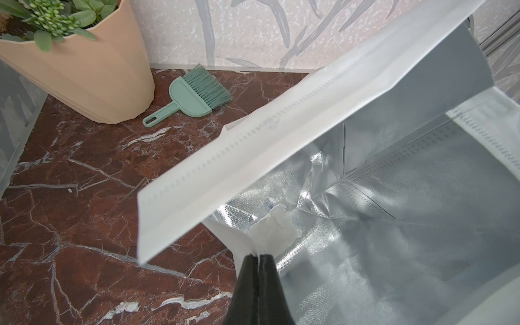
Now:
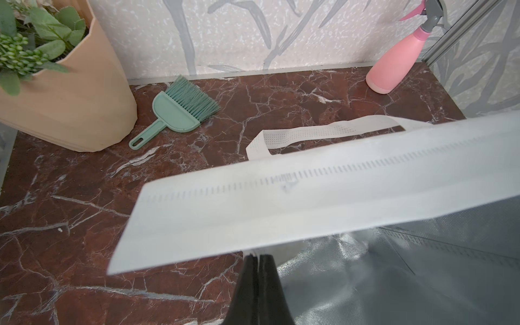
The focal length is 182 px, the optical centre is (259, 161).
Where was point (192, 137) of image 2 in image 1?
[203, 122]
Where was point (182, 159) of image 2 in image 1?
[190, 141]
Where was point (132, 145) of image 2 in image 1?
[145, 122]
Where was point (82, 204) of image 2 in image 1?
[92, 170]
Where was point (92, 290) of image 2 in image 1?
[90, 251]
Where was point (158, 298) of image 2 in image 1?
[149, 269]
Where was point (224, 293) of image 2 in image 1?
[213, 275]
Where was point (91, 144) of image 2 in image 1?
[109, 116]
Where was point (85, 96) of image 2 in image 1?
[108, 66]
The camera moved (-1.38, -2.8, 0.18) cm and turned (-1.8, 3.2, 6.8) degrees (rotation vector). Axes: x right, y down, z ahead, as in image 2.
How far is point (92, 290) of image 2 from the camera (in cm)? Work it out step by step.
Same point in image 1: (90, 251)
Lens distortion: small, but non-square pixels can throw off triangulation
Depth ≈ 27.9 cm
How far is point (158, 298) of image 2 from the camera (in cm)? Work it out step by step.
Same point in image 1: (149, 269)
Lens distortion: small, but non-square pixels can throw off triangulation
Depth ≈ 28.6 cm
